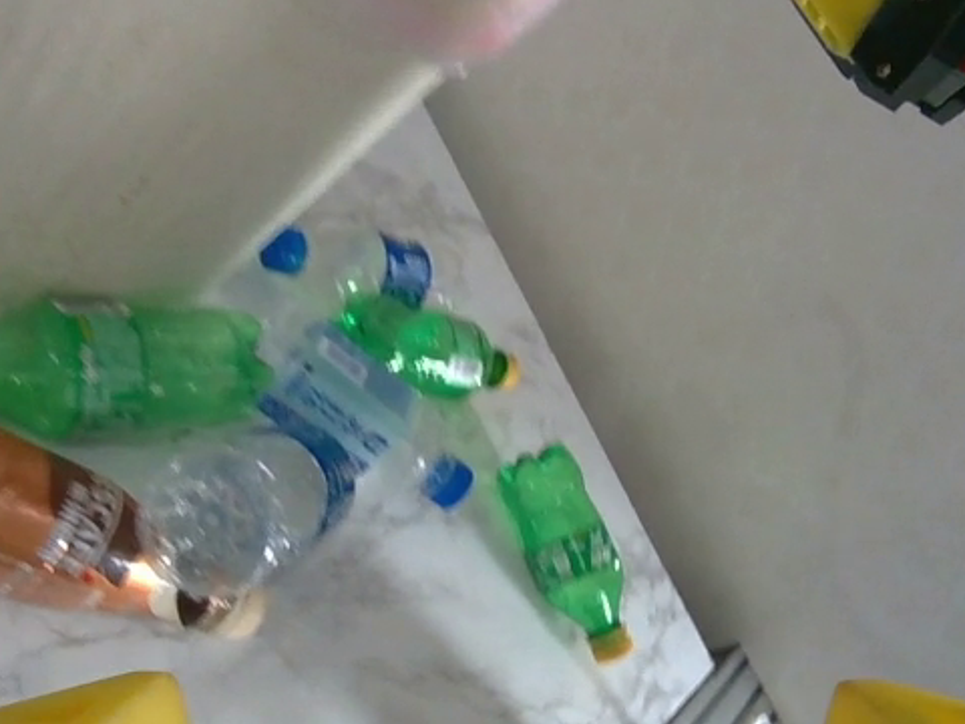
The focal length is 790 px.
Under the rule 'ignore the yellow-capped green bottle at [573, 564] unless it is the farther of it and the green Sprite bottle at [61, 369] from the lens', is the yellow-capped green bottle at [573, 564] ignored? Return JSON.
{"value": "no"}
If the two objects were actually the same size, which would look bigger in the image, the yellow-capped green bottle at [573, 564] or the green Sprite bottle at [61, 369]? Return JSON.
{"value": "the green Sprite bottle"}
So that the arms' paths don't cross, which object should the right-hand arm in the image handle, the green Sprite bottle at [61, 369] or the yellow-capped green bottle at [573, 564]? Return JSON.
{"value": "the yellow-capped green bottle"}
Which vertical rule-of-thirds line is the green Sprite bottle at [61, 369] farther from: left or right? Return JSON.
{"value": "right"}
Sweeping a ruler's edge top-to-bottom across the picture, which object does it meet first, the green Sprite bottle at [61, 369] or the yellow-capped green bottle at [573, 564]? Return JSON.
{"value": "the green Sprite bottle"}
